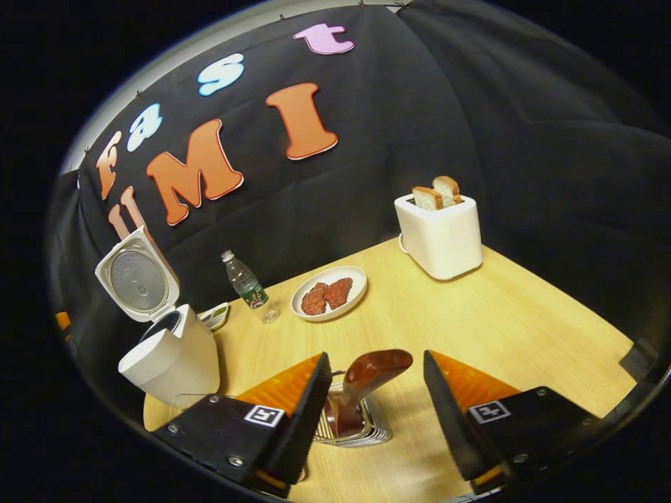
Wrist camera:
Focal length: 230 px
Of the wooden table at (518, 328) and the small white dish at (214, 316), the more distant from the viewpoint is the small white dish.
The wooden table at (518, 328) and the small white dish at (214, 316) sit about 84.8 cm from each other.
Pixel (409, 268) has a depth from the camera of 50.9 cm.
Comparing pixel (545, 347) and pixel (539, 134), the smaller distance from the camera belongs to pixel (545, 347).
